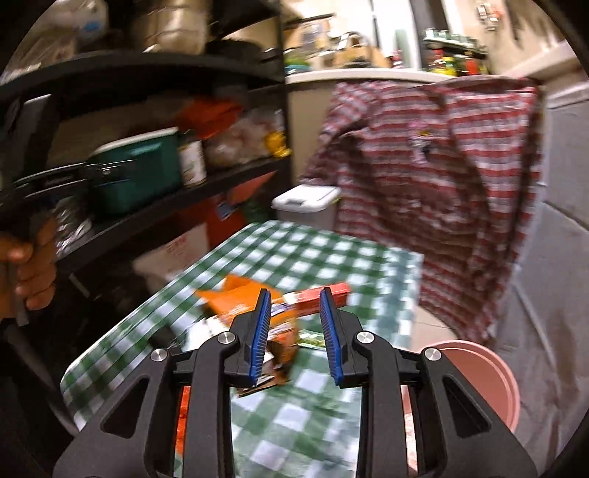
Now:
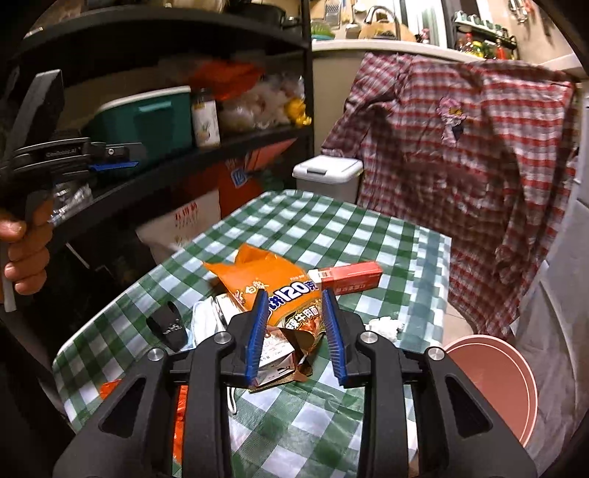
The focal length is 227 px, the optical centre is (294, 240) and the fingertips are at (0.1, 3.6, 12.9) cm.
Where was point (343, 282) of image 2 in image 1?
[315, 302]
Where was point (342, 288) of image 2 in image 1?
[314, 307]
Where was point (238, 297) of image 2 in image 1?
[226, 317]
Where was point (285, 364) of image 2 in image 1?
[266, 370]
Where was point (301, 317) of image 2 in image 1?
[275, 331]
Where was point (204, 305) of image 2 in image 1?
[197, 326]
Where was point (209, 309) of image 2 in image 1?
[202, 329]
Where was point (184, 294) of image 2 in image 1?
[179, 318]
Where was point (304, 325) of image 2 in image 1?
[278, 337]
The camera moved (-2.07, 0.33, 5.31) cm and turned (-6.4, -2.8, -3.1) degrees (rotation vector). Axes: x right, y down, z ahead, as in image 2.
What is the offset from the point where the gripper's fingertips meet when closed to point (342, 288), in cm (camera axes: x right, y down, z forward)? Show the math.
Same point in image 1: (314, 307)
Lens distortion: small
With the camera's turn undone = (314, 307) rotated by (6.4, 2.8, 3.1) degrees = (322, 282)
Parallax in x = 322 - 342 = -20 px
Pixels from centre = 322 - 294 = 28 px
Depth = (focal length * move right - pixels from centre * move ahead) / parallax = (227 * (-2.07) - 28 * 5.31) / (-20) = (-469.89 - 148.68) / (-20) = -618.57 / (-20) = 30.9 cm
Right of the camera: about 6.8 cm
Down from the camera: about 6.7 cm
Offset = (right, down, depth) - fingertips = (6.8, 6.7, 30.9) - (0.1, 3.6, 12.9) = (6.7, 3.1, 18.0) cm
If I closed now, would that point be between the fingertips? no
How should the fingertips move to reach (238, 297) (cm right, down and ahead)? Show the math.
Same point in image 1: (226, 317)
Lens distortion: too large to triangulate
Depth: about 23.5 cm
Right of the camera: about -6.1 cm
Down from the camera: about 6.1 cm
Offset = (right, down, depth) - fingertips = (-6.1, 6.1, 23.5) - (0.1, 3.6, 12.9) = (-6.2, 2.5, 10.6) cm
If I closed now, would that point be between the fingertips? no
